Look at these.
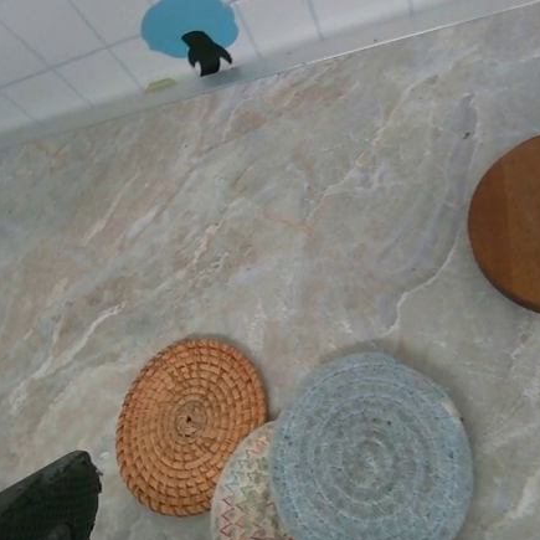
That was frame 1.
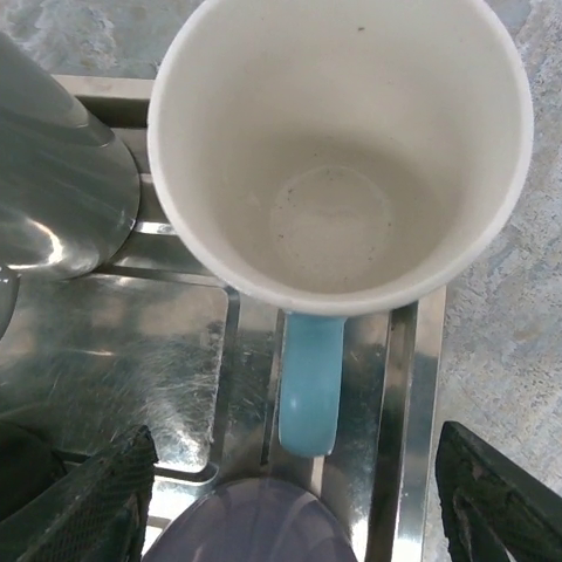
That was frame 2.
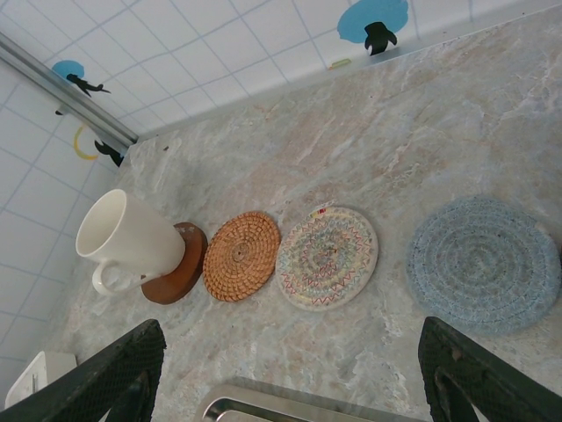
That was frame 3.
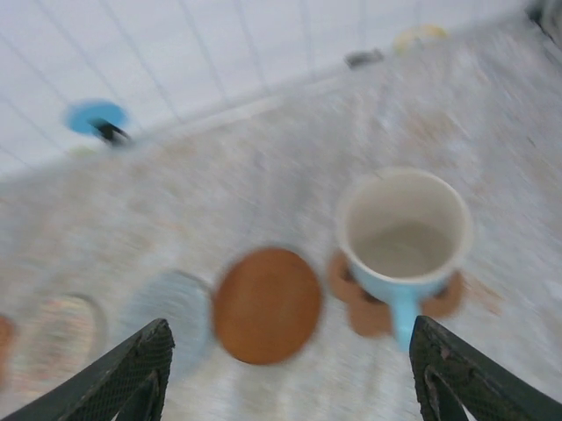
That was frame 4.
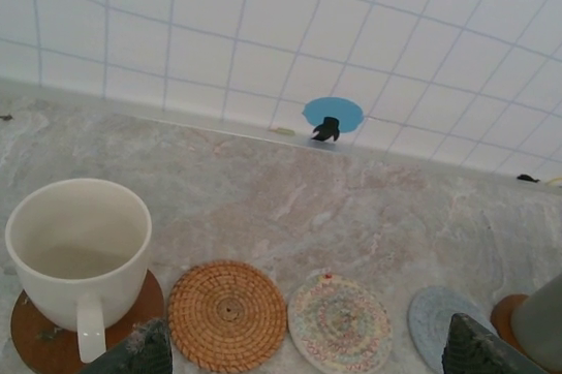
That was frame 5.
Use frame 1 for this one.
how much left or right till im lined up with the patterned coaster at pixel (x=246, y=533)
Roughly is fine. Left 4 cm.
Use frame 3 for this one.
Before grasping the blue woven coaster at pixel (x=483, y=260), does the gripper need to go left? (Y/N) N.
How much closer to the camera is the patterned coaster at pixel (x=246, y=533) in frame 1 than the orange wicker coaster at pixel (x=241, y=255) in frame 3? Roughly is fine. 13 cm.
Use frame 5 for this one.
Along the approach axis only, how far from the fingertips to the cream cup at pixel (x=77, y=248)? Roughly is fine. Around 18 cm.
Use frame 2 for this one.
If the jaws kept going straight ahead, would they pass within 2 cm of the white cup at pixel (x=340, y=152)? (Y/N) N.
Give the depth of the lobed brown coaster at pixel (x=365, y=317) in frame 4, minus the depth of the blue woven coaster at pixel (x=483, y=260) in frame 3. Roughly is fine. 5 cm.
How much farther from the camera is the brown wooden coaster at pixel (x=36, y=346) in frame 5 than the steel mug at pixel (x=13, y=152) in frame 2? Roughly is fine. 17 cm.
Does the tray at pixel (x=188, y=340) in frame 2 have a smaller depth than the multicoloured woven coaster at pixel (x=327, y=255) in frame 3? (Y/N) Y.
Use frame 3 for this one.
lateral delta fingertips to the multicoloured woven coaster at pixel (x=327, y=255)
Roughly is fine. Right 4 cm.
